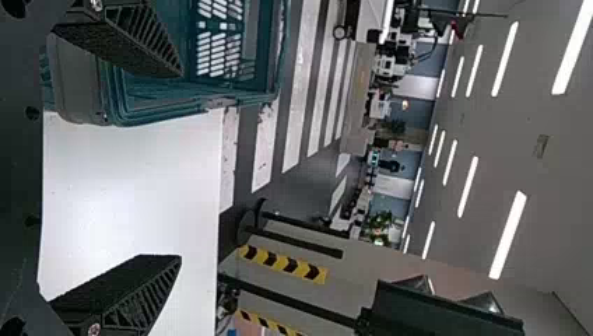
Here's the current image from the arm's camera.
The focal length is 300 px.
Input: Depth reading at the surface at [402, 20] in centimeters? Leave out the unit.
Output: 813
Input: For this image, determine the depth of the surface at [348, 129]. Give it in centimeters. Leave out the unit.
Output: 689
Input: what depth is the surface at [417, 128] at
Give it in centimeters. Leave out the unit.
Output: 1297
Input: Find the distance between the surface at [348, 129] and the surface at [281, 220]. Give it in centimeters. Leave out the unit.
Output: 437
